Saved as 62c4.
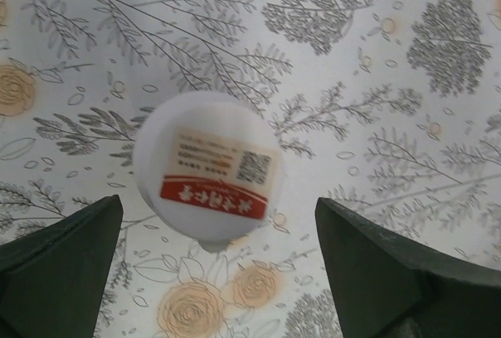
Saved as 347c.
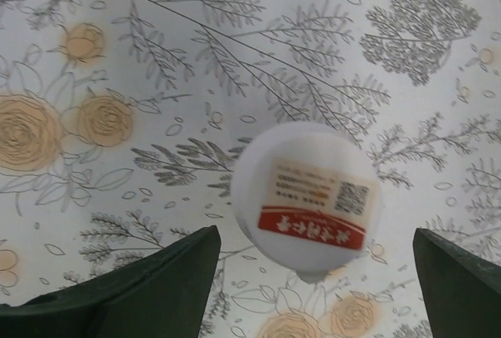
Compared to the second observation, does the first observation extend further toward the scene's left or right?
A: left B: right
B
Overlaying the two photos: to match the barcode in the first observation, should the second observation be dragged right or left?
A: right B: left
B
